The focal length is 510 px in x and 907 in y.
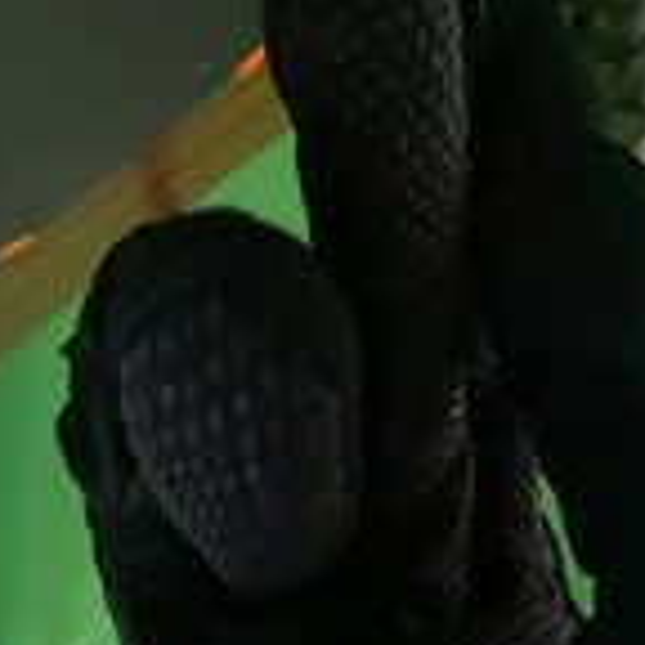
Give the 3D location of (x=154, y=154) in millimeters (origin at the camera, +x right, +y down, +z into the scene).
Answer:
(-105, -59, 320)

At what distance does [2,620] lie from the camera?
4.036ft

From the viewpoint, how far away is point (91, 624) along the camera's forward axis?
49.13 inches

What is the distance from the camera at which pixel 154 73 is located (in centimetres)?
26.1

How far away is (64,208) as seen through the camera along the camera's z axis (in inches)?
12.02

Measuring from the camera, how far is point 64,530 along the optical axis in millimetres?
1247

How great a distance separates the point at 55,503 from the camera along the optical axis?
124.8 centimetres

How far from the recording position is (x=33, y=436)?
1.25 m

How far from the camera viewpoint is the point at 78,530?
1250 millimetres

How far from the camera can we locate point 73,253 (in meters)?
0.36
